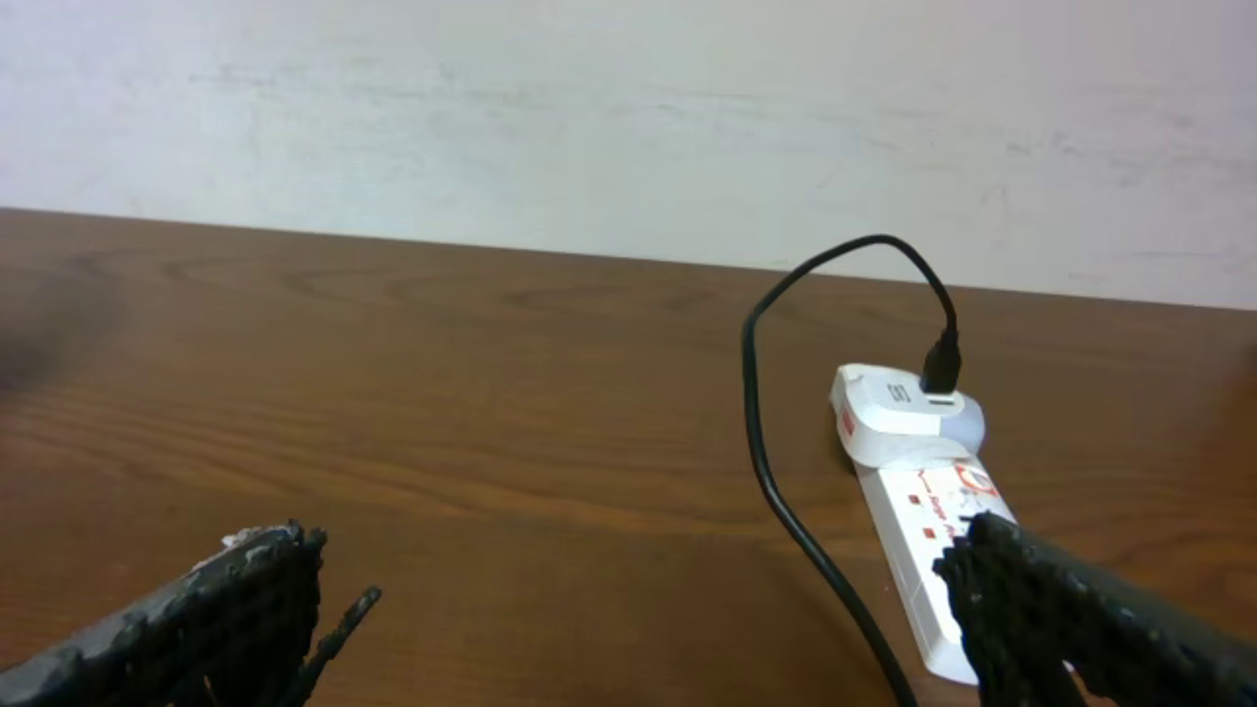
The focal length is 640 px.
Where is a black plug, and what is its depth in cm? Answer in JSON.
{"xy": [939, 376], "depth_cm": 33.6}
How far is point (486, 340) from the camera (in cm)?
47.1
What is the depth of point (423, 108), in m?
0.555
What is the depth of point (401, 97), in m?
0.552
